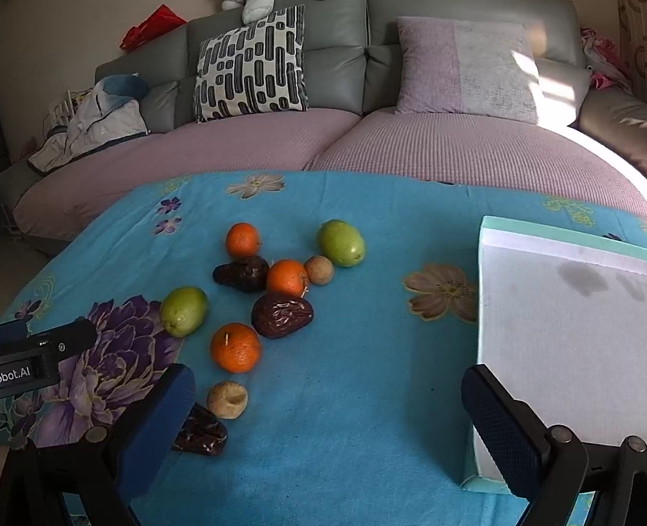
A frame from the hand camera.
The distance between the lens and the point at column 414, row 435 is 159mm.
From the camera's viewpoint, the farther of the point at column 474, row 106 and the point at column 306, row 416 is the point at column 474, row 106.
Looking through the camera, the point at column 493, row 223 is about 267mm away.
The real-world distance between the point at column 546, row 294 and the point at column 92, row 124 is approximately 1608mm.
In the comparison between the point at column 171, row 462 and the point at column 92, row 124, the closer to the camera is the point at column 171, row 462.
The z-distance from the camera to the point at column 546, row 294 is 222mm.
